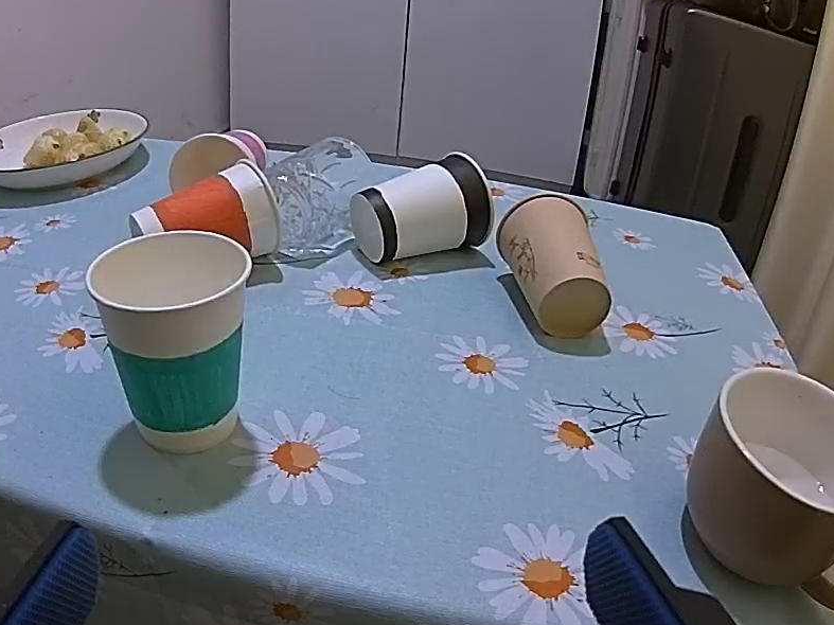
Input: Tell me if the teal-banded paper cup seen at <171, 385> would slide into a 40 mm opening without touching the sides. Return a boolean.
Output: false
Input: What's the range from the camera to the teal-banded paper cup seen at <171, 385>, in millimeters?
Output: about 285 mm
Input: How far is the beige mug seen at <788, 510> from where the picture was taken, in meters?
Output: about 0.210 m
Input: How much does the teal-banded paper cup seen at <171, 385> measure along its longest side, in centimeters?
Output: about 10.5 cm
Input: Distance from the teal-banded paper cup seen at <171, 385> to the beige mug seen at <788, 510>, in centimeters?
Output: about 27.0 cm
